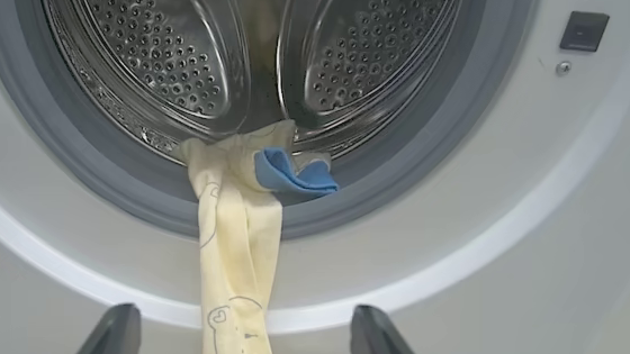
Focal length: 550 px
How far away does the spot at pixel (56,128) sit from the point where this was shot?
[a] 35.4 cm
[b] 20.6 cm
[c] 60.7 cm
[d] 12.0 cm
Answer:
a
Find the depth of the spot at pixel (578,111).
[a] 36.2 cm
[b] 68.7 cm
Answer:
a
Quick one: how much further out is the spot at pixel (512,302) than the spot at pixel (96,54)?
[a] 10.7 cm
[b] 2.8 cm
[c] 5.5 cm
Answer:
c
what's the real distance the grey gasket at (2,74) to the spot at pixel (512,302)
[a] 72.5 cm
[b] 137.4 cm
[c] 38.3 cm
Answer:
c
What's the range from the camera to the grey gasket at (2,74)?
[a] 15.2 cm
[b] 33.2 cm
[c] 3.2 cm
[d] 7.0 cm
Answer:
b
